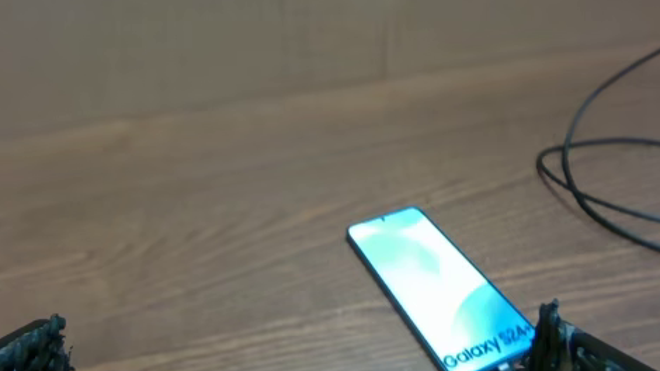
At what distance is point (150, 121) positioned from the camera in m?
0.58

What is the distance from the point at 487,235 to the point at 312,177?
0.586ft

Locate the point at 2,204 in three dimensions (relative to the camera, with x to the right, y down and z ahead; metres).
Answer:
(-0.346, 0.020, 0.446)

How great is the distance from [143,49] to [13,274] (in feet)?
1.01

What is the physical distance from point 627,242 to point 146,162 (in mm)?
477

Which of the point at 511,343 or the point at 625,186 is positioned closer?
the point at 511,343

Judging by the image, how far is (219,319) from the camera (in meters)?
0.34

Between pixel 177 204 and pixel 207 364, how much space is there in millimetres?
188

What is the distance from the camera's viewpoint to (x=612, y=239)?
1.360ft

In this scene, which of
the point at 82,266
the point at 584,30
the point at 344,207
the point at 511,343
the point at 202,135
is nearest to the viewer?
the point at 511,343

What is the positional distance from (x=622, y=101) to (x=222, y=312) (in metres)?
0.56

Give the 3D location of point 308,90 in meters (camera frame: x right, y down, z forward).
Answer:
(-0.033, -0.134, 0.648)

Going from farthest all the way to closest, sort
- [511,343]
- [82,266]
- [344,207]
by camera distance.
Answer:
[344,207] > [82,266] > [511,343]

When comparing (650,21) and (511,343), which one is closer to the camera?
(511,343)

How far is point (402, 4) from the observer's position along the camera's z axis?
0.63m

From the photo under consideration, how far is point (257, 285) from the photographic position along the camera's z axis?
1.201ft

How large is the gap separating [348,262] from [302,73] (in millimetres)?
336

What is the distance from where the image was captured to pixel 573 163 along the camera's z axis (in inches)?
19.89

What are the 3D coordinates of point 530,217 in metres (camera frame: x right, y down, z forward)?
(0.181, 0.029, 0.437)

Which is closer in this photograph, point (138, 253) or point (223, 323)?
point (223, 323)

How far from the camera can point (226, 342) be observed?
1.060 ft

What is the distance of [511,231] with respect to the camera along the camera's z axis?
421 millimetres

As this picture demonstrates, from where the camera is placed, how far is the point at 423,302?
1.137 feet
